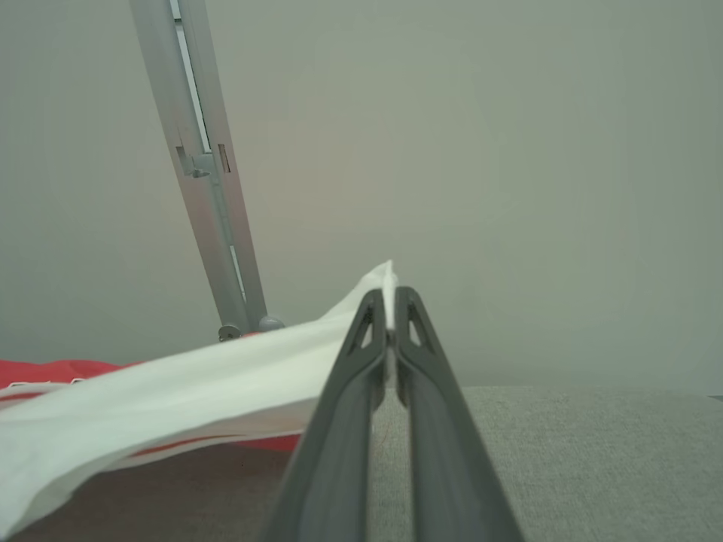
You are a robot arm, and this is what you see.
the metal post at [205, 173] distance from lens - 49.8 cm
the spot at [620, 512] distance from viewpoint - 17.3 cm
greater camera distance (the spot at [361, 48], the spot at [174, 150]) - the spot at [174, 150]
the spot at [590, 113]/the spot at [538, 341] farther from lens - the spot at [538, 341]
measured depth of the spot at [317, 37] - 40.8 cm
the metal post at [205, 173] to the spot at [590, 113] straight line - 49.4 cm
the spot at [66, 86] camera range - 44.2 cm
